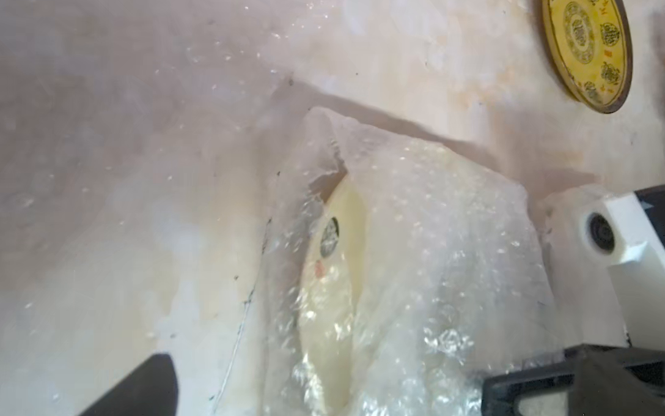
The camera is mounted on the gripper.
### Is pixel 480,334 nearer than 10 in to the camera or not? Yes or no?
Yes

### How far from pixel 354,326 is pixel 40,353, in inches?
4.2 in

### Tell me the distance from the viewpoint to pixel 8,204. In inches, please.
6.0 in

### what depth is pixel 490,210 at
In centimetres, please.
21.4 cm

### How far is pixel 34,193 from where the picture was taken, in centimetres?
15.5 cm

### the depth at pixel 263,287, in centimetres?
19.5 cm

